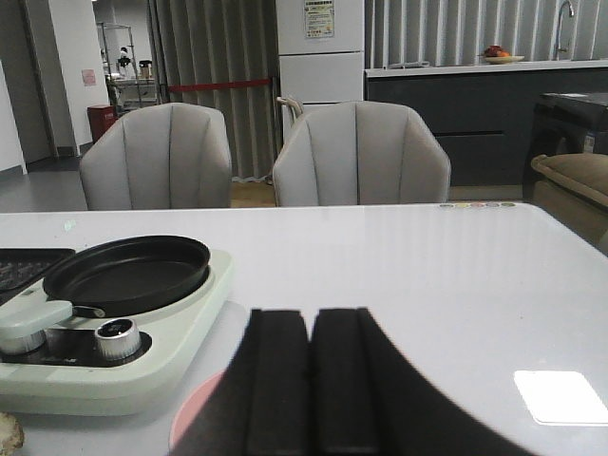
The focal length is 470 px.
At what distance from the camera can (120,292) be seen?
49.5 centimetres

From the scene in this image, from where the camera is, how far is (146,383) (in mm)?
357

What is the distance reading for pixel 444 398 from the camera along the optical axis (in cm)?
8.0

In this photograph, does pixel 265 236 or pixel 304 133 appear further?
pixel 304 133

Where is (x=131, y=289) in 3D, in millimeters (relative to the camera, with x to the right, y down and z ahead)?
(-180, 77, 500)

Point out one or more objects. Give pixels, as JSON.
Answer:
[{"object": "pink bowl", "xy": [183, 419]}]

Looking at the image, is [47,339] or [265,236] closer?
[47,339]

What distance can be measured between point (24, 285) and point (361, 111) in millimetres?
1074

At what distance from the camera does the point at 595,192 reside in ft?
4.388

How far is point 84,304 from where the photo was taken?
1.406 feet

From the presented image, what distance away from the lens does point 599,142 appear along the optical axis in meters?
1.654

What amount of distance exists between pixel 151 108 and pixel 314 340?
1.588 m

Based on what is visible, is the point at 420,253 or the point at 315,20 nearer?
the point at 420,253

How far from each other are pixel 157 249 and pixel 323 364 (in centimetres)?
51.4

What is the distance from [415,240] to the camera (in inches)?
29.46

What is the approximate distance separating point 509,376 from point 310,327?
19.9cm

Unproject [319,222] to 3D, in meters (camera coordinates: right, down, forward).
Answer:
(0.034, 0.010, 0.847)

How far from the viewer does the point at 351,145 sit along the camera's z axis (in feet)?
4.533
